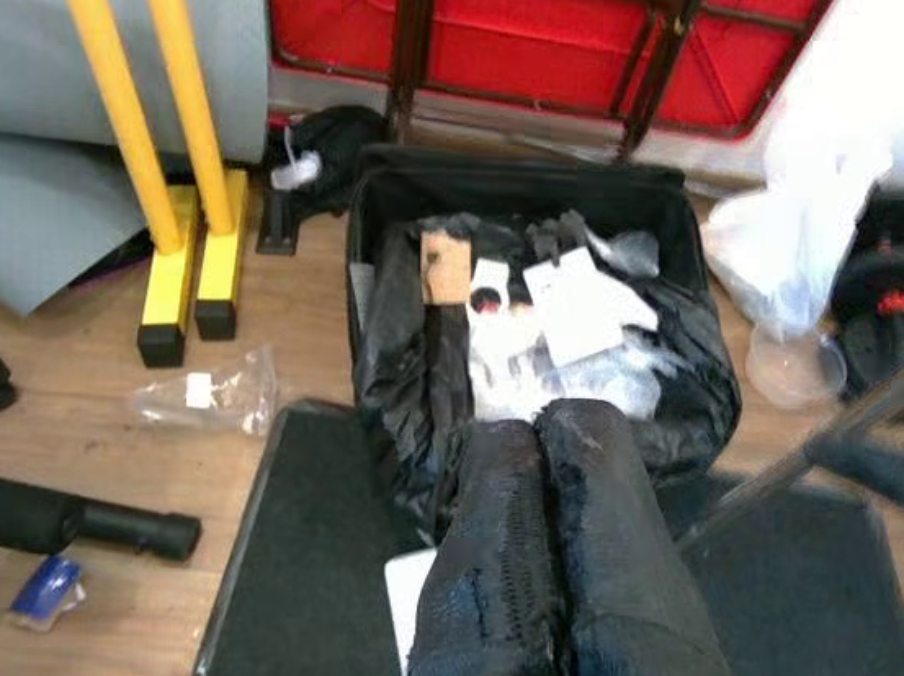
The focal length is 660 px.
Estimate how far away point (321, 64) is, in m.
1.049
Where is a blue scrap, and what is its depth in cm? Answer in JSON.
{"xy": [40, 585], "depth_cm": 75.0}
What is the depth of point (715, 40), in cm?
104.9
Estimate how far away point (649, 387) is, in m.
0.877
